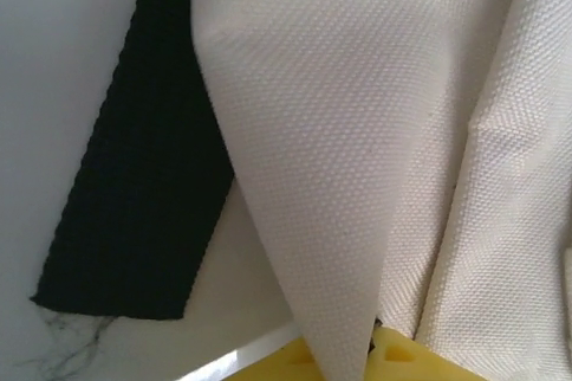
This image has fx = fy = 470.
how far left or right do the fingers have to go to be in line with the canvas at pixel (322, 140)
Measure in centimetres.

0.5 centimeters to the left

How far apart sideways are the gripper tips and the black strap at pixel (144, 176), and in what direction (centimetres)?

3.7 centimeters to the left

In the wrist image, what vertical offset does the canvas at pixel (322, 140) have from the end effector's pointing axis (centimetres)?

4.7 centimeters up

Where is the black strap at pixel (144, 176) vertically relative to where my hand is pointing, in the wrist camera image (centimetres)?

3.8 centimeters up

